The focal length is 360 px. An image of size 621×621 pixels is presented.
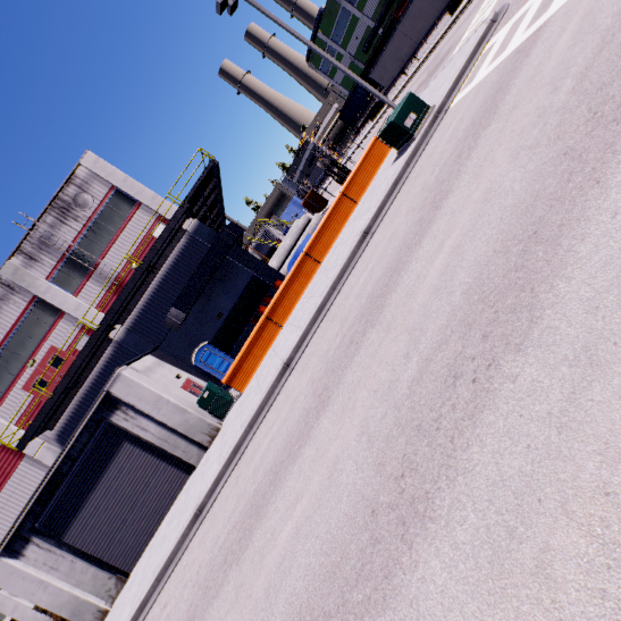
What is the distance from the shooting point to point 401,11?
4352 centimetres

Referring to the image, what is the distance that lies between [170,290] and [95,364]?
6230 millimetres

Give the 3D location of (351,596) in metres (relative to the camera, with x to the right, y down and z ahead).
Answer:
(0.40, 2.83, 3.81)

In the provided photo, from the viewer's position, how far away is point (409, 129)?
12785mm

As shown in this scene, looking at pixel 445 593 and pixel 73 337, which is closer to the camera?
pixel 445 593

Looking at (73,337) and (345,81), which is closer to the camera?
(73,337)

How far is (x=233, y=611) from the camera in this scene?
5.92 m

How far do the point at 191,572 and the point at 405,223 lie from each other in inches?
394

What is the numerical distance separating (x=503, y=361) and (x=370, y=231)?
29.1 feet

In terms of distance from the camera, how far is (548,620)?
228 cm

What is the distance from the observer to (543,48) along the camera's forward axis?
24.3ft

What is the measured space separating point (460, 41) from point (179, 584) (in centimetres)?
2529

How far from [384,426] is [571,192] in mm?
3577

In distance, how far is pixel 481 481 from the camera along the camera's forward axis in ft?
10.4

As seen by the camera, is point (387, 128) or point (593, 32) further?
point (387, 128)

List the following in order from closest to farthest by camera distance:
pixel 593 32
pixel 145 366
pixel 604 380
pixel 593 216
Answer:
pixel 604 380, pixel 593 216, pixel 593 32, pixel 145 366

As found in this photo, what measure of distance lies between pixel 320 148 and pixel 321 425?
235 ft

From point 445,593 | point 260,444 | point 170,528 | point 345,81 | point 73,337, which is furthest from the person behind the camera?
point 345,81

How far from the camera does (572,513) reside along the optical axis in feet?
8.07

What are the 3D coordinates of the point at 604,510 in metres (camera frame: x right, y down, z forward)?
(1.76, 1.19, 2.32)

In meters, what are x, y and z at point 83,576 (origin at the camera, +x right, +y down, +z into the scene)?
(-9.00, 10.44, 14.65)

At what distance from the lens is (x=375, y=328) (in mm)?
7133

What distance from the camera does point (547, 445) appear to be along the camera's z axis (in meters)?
2.84
